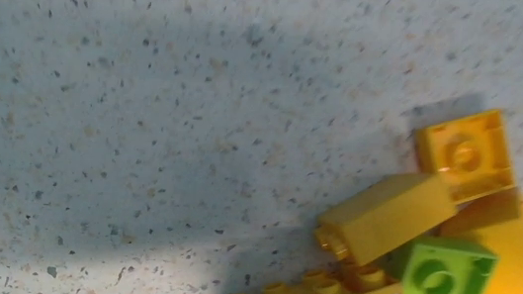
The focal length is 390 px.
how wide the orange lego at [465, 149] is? Somewhere near 3.2 cm.
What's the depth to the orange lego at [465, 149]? Somewhere near 14.8 cm.
